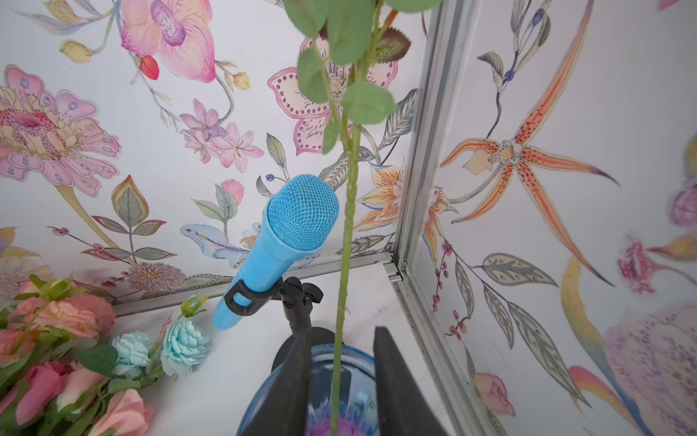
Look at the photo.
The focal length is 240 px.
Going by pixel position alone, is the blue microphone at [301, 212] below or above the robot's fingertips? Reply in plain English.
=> The blue microphone at [301, 212] appears above the robot's fingertips in the picture.
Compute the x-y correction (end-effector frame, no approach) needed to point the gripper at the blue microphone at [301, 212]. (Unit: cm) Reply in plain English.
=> Getting the TCP in line with the blue microphone takes 2.6 centimeters left and 1.7 centimeters up.
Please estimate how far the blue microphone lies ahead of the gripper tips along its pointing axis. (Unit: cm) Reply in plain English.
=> Moving straight along its axis, the tool tip reaches the level of the blue microphone after 7.5 centimeters.
